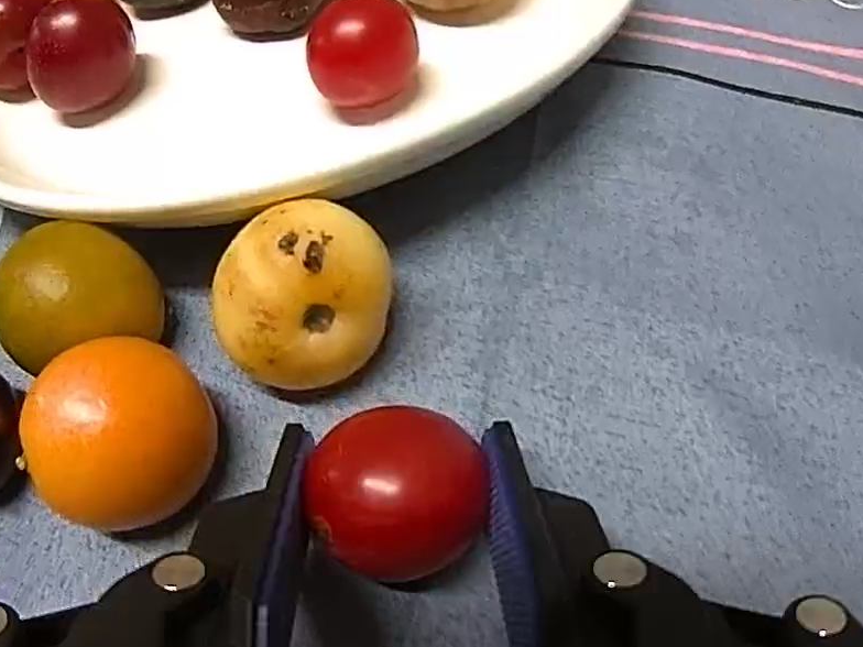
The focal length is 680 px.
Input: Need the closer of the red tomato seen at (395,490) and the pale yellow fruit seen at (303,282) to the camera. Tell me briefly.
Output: The red tomato is nearer.
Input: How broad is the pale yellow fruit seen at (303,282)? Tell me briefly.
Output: It measures about 1.4 inches.
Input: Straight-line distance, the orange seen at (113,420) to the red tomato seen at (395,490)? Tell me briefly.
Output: I get 2.0 inches.
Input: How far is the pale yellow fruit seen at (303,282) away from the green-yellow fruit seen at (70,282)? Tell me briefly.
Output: They're about 2.0 inches apart.
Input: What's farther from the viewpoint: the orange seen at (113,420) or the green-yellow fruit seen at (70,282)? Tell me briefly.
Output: That's the green-yellow fruit.
